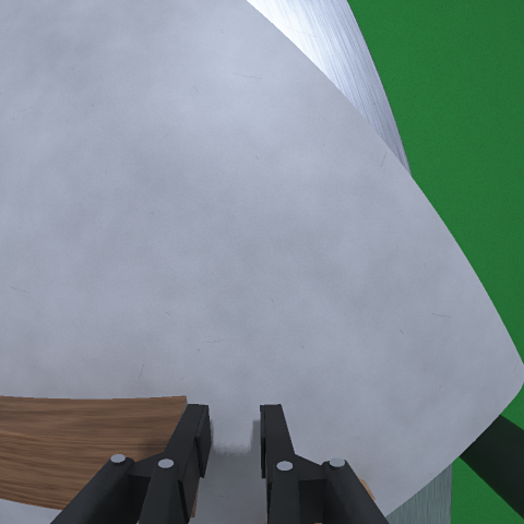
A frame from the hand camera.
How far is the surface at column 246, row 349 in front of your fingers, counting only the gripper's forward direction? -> approx. 1.4 inches
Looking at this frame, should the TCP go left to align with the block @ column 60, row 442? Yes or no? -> yes
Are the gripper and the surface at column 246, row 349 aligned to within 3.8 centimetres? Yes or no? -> yes
